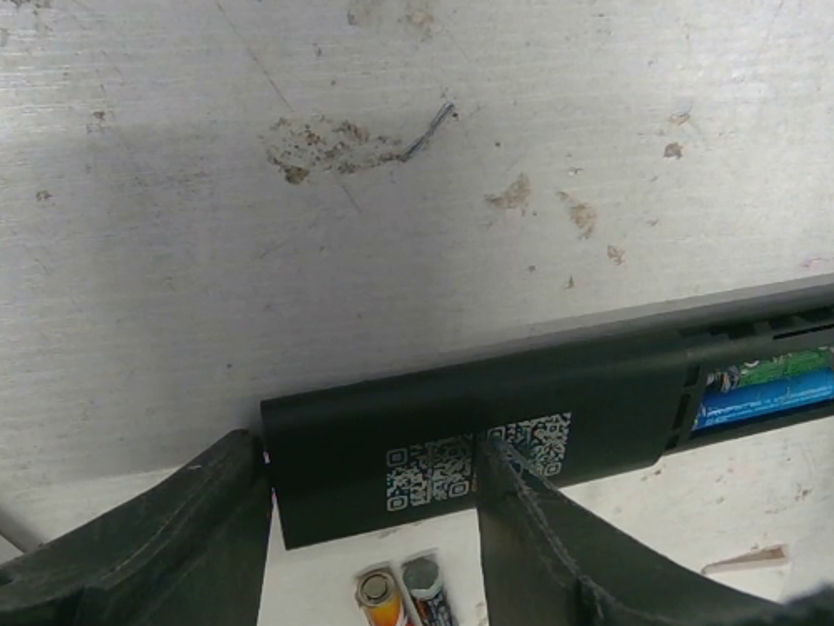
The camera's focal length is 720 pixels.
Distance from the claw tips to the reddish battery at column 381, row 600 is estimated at 57 mm.
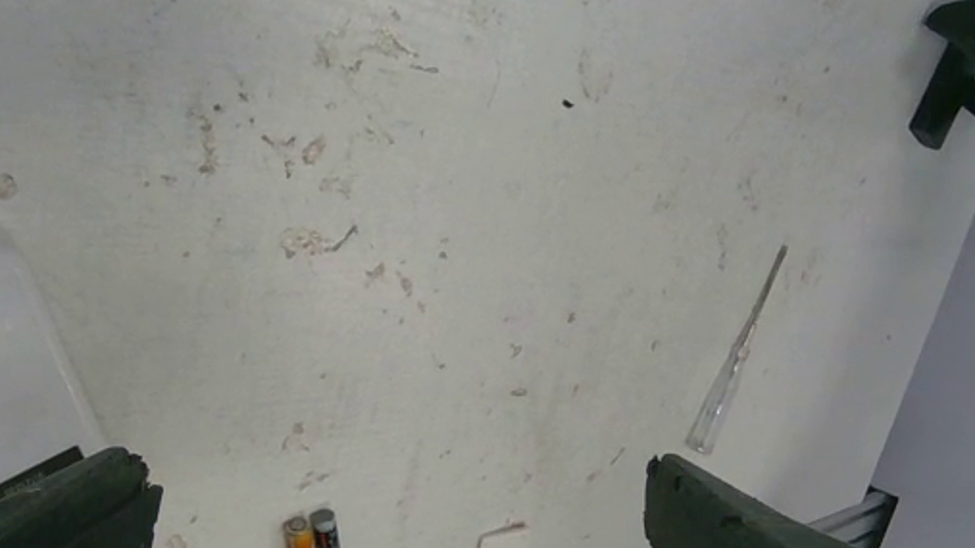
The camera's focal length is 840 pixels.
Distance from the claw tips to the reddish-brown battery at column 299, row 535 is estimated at 203 mm.
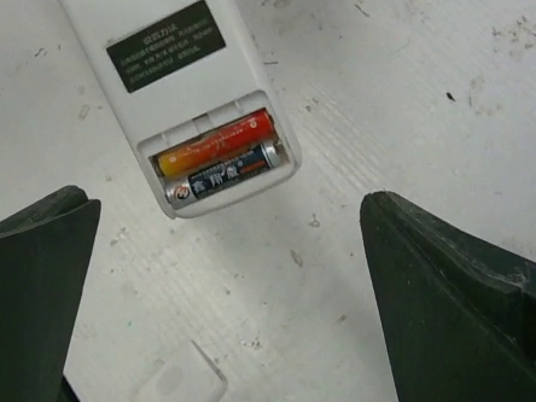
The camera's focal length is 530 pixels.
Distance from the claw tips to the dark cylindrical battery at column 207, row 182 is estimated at 34 mm.
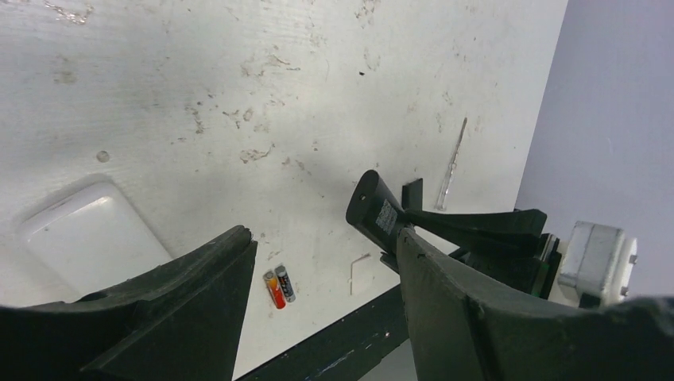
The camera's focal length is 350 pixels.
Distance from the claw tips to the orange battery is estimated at 188 mm.
